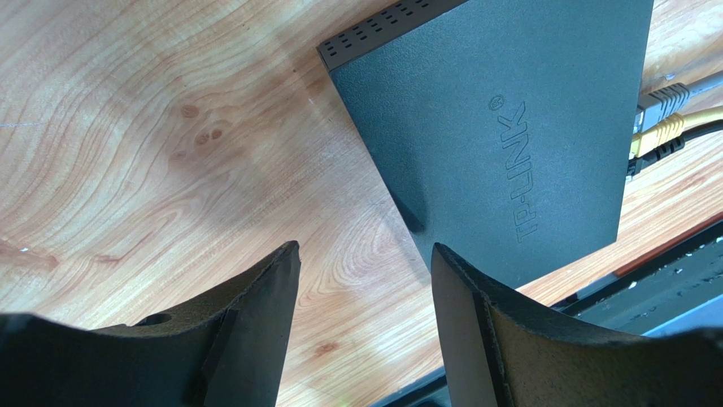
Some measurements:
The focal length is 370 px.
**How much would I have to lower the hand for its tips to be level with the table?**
roughly 3 cm

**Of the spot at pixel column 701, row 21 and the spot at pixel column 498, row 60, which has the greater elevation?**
the spot at pixel column 498, row 60

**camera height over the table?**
roughly 12 cm

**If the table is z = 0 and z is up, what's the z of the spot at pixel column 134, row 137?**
roughly 0 cm

